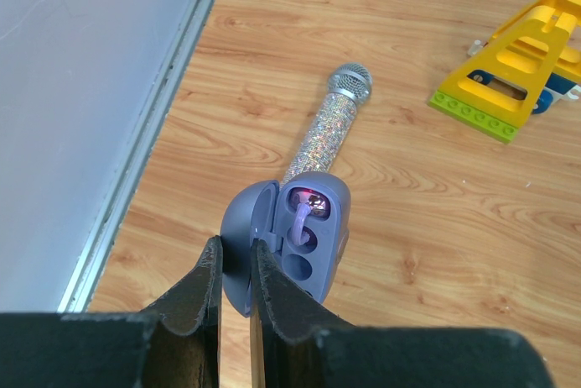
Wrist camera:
The distance from the fingertips to the silver glitter microphone seen at (350, 80) is 317 mm.
